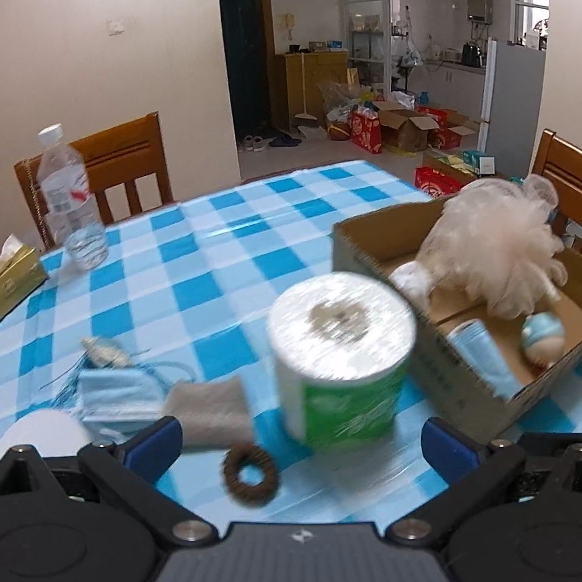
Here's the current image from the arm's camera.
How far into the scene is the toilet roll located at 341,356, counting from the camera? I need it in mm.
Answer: 226 mm
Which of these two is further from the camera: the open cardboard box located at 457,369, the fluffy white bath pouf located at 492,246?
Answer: the fluffy white bath pouf
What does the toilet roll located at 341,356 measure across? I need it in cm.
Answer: 9.2 cm
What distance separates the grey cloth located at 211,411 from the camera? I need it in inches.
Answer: 11.5 in
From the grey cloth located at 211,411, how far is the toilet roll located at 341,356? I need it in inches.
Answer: 5.0 in
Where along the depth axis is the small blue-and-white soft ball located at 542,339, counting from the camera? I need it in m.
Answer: 0.292 m
